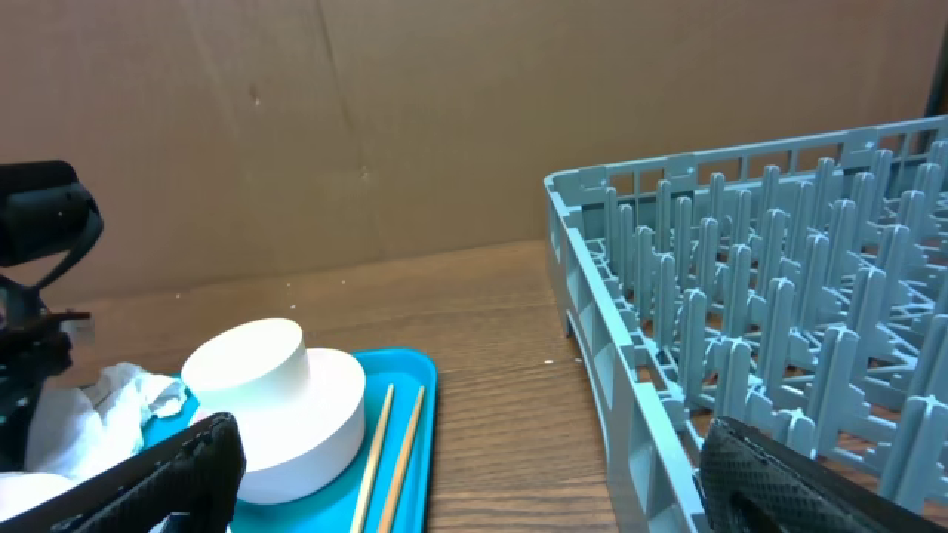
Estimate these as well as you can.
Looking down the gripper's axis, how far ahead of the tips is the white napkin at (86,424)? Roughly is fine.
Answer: 22 cm forward.
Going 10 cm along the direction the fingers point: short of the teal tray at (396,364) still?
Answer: yes
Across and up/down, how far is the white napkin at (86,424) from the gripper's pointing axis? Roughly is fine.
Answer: In gripper coordinates, pointing the fingers straight at the white napkin at (86,424) calls for a shift of 31 cm left and 20 cm down.
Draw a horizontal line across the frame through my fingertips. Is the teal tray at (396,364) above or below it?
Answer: In the frame, the teal tray at (396,364) is above the fingertips.
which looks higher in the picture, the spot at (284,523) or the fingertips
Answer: The fingertips are higher in the picture.
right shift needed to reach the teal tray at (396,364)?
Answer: no
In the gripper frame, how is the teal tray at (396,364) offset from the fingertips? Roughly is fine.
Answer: Using the gripper's own axes, the move from the fingertips to the teal tray at (396,364) is 7 cm left, 18 cm down and 27 cm forward.
